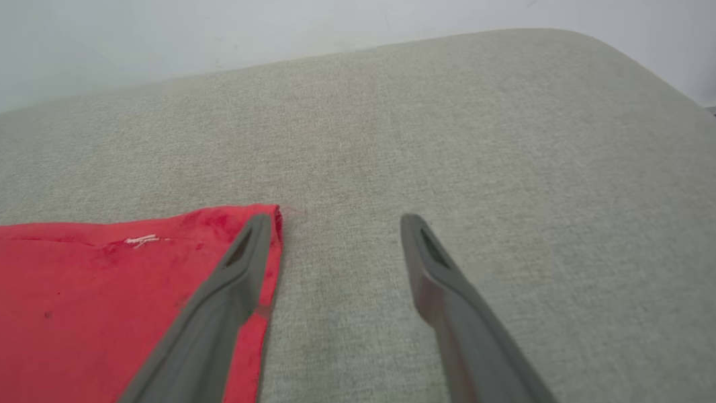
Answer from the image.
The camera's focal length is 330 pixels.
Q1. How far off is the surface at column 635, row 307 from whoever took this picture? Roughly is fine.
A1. Depth: 15 cm.

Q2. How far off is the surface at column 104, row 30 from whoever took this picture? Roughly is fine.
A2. Depth: 43 cm.

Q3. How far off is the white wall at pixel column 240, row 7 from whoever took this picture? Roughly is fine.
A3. Depth: 45 cm.

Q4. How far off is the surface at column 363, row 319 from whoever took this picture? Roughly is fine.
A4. Depth: 15 cm.

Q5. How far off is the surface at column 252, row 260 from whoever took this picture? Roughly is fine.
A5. Depth: 8 cm.

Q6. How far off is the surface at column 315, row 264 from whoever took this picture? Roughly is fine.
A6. Depth: 17 cm.

